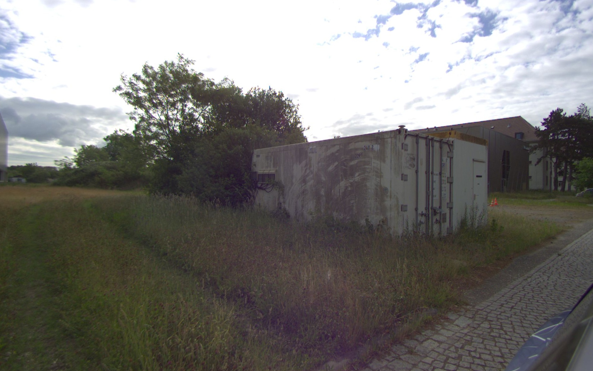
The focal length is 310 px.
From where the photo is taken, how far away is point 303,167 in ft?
29.9

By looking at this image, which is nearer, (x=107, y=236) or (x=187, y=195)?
(x=107, y=236)

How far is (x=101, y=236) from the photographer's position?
6176 millimetres

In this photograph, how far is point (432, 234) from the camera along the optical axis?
23.7 ft

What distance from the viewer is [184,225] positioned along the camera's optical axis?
7328 millimetres

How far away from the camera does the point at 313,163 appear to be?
8.78 metres

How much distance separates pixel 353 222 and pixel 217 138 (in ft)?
20.8

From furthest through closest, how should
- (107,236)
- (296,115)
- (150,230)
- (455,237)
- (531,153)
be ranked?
(531,153) → (296,115) → (455,237) → (150,230) → (107,236)

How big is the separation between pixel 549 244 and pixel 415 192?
4039 millimetres

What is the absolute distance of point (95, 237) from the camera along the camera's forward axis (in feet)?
21.0

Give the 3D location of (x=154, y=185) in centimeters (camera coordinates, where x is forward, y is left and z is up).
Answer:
(1382, 635, 1)

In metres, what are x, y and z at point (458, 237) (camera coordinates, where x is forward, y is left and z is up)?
(7.61, -3.91, -1.21)

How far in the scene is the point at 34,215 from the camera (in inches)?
403

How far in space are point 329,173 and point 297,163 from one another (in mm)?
1352

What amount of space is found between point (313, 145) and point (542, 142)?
3207 inches

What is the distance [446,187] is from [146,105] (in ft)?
50.0

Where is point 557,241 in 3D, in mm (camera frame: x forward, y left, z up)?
(8371, -6881, -1409)

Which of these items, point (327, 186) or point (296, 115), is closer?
point (327, 186)

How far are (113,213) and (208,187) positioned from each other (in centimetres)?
292

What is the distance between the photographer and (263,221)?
7.55 m

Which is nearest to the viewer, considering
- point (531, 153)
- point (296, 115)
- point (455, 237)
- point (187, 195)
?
point (455, 237)

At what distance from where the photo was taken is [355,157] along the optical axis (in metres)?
7.63

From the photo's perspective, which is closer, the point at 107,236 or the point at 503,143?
the point at 107,236
